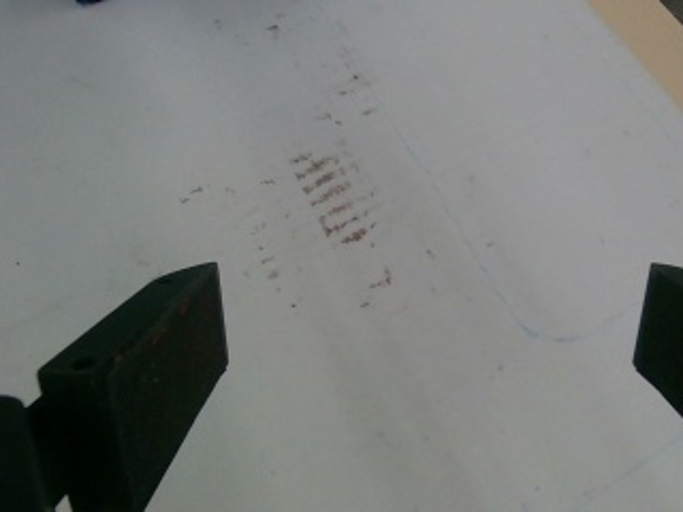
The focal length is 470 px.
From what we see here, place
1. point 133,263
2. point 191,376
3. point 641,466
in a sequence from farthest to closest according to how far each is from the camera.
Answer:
point 133,263 > point 641,466 > point 191,376

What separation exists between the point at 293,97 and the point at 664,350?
292 mm

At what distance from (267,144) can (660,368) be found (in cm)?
27.1

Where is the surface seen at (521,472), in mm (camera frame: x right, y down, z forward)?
(95, 115, 237)

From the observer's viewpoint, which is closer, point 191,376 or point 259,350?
point 191,376

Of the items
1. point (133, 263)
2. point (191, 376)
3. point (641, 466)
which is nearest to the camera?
point (191, 376)

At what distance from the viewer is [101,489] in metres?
0.065

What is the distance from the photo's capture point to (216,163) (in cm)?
30.9

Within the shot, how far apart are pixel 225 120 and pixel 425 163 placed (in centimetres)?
13.8

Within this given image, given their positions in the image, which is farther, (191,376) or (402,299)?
(402,299)

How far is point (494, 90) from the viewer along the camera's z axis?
32.9 centimetres

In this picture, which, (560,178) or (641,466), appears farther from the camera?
(560,178)

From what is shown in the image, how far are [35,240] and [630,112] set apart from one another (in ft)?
1.333

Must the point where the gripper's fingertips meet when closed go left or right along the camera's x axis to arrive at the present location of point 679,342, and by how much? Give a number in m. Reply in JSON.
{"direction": "right", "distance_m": 0.044}

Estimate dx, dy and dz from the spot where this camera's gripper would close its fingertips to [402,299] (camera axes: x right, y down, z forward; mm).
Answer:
(17, 19, 162)

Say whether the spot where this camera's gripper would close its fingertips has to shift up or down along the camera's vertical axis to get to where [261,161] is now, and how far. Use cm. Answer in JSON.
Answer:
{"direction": "up", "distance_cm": 6.9}

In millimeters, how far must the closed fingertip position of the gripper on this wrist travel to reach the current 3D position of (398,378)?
158

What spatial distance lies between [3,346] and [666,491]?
1.202 ft

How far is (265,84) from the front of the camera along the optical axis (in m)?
0.332

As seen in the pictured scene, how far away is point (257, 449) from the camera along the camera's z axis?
0.245 meters

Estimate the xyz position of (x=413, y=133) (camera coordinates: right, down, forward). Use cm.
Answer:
(5.0, -8.5, 31.6)

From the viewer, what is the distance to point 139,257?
28.6 cm

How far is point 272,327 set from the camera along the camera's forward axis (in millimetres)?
268

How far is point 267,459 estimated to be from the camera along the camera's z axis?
24.3 centimetres

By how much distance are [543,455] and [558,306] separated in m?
0.086

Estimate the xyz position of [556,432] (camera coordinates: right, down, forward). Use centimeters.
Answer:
(11.8, 9.7, 24.4)

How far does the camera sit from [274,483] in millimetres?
238
